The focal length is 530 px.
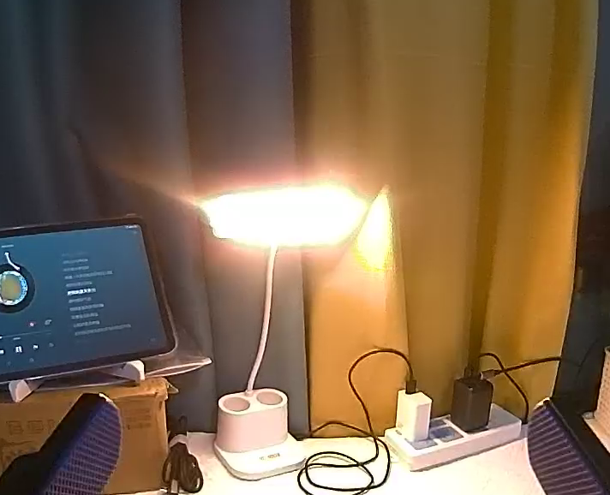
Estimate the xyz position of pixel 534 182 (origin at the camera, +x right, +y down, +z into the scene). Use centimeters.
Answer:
(27.8, -7.9, 59.6)

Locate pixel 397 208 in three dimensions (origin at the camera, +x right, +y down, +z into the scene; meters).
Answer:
(0.101, -0.043, 0.571)

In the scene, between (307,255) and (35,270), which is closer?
(35,270)

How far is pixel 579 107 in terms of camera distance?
20.76 inches

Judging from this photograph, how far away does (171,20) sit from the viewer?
0.506 m

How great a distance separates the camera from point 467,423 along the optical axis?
640 mm

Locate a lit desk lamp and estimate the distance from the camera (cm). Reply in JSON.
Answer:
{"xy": [261, 435], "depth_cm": 62.5}

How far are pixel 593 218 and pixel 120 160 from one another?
672 mm

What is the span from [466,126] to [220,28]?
0.987 ft

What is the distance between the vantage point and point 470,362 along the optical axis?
0.685 m

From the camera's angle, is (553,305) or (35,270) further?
(553,305)

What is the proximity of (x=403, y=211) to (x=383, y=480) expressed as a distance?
1.048 feet

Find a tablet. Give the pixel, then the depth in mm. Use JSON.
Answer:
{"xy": [59, 298], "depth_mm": 527}

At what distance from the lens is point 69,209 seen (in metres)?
0.616

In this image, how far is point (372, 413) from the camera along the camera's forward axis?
0.675 m

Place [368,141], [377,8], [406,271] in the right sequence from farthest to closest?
[406,271] → [368,141] → [377,8]

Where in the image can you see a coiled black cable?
[343, 474]

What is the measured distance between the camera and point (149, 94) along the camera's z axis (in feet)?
1.749

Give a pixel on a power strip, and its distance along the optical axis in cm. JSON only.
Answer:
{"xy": [454, 435], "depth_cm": 63.7}

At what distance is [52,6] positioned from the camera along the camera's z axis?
538 mm

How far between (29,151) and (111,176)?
0.115 metres
